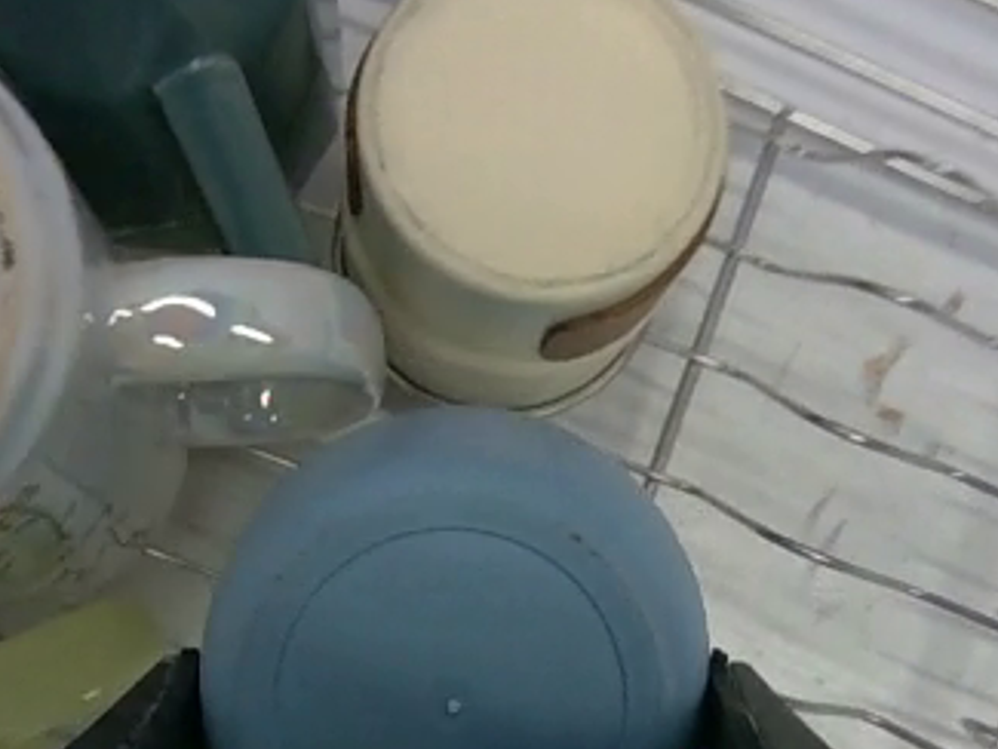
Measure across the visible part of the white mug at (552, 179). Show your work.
Real size ≈ 6.4 cm
Edges: (348, 168), (719, 188)
Size in the image = sqrt((719 - 348)^2 + (188 - 168)^2) = 372 px
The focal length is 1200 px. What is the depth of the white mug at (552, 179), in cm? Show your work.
Depth = focal length * real size / size in the image = 1200 * 6.4 / 372 = 20.6 cm
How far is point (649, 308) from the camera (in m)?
0.23
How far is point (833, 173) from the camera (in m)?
0.33
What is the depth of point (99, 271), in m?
0.17
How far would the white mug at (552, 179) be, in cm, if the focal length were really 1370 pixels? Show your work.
Depth = focal length * real size / size in the image = 1370 * 6.4 / 372 = 23.6 cm
